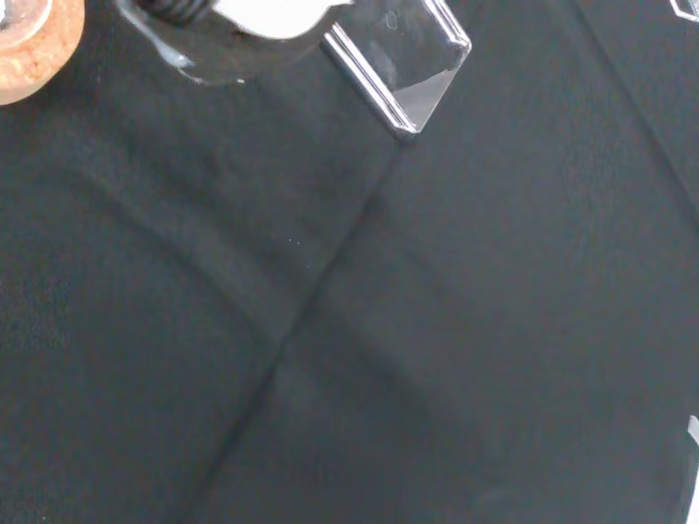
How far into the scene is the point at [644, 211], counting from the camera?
The camera's distance to the point at [644, 211] comes out to 25 inches.
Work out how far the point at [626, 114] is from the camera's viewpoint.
The depth at the point at [626, 114] is 25 inches.
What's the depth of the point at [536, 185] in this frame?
The camera's distance to the point at [536, 185] comes out to 21 inches.
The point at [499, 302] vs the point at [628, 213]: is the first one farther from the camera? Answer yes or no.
No.
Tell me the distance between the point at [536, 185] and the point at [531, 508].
distance from the point at [536, 185] to the point at [531, 508] is roughly 10 inches
